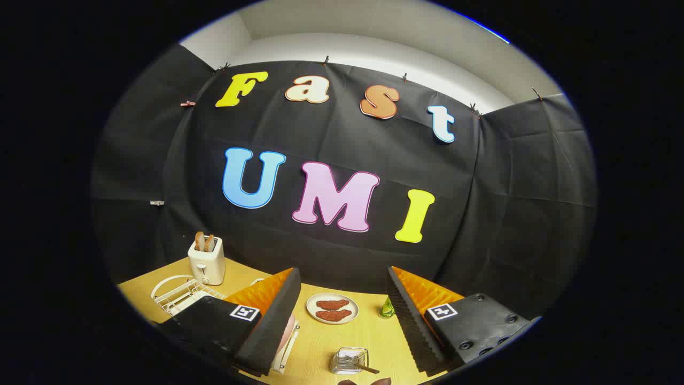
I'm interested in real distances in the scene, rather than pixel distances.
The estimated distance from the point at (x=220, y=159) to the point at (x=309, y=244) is 66.3 cm.
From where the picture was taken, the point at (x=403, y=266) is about 81.4 cm away.
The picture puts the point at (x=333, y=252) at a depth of 76.6 cm.
